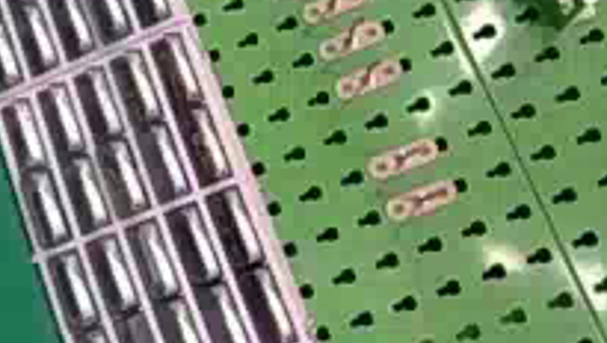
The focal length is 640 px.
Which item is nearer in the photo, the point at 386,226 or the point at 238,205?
the point at 238,205

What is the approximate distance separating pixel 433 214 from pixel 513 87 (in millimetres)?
167

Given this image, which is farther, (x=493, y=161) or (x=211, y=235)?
(x=493, y=161)

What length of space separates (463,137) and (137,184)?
37.0 centimetres

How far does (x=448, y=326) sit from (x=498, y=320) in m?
0.052

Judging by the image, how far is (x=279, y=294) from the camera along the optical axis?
1.927ft

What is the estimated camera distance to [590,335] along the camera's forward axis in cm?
72.7

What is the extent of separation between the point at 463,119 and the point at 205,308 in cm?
36.4

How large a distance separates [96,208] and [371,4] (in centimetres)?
40.1

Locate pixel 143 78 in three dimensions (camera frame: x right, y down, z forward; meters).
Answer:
(-0.155, -0.090, 0.600)

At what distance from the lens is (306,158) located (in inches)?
29.62

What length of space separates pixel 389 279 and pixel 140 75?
0.354 meters

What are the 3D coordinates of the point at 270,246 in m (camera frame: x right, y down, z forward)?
(-0.032, 0.070, 0.601)

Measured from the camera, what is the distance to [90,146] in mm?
600

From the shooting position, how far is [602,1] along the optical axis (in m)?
0.763

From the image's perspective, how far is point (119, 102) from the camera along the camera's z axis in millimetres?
602

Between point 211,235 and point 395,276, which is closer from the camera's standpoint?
point 211,235

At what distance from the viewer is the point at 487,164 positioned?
747mm

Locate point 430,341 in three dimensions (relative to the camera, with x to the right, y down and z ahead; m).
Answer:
(0.133, 0.184, 0.733)

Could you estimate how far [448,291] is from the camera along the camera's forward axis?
745mm

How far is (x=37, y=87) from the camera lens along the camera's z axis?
61.1 cm
